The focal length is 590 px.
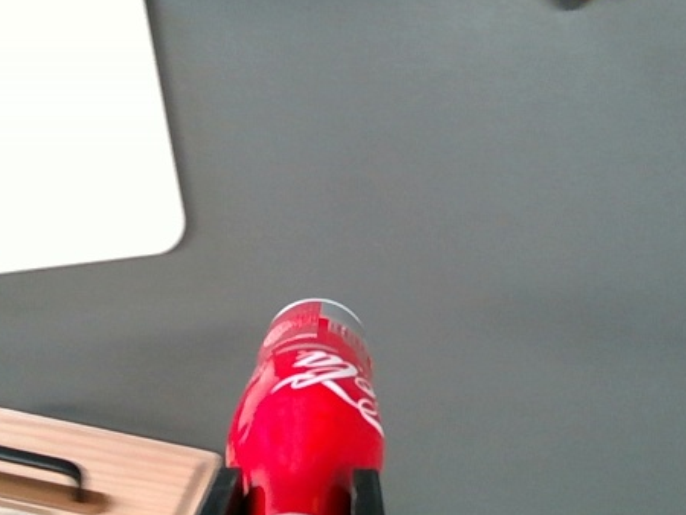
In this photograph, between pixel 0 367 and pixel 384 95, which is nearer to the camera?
pixel 384 95

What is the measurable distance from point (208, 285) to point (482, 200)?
0.276 metres

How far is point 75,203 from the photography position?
1.799 feet

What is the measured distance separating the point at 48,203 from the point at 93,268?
7.3 centimetres

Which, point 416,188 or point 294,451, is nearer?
point 294,451

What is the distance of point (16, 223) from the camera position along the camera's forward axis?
1.802 ft

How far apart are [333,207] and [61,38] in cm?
28.2

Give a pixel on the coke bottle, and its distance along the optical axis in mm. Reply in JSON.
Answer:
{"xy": [308, 413], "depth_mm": 161}

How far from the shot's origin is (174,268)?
56.6 centimetres

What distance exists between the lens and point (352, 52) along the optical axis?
1.751ft

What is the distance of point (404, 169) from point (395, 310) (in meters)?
0.136

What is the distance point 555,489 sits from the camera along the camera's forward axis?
0.633 m

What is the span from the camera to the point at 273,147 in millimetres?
547

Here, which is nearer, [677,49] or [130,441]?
[677,49]

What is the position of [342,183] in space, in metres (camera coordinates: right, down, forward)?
(-0.001, -0.068, 0.556)

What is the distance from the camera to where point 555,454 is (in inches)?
24.57

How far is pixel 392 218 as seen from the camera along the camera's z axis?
56.5cm

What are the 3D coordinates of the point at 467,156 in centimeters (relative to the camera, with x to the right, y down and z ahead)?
(11.5, -9.3, 55.6)
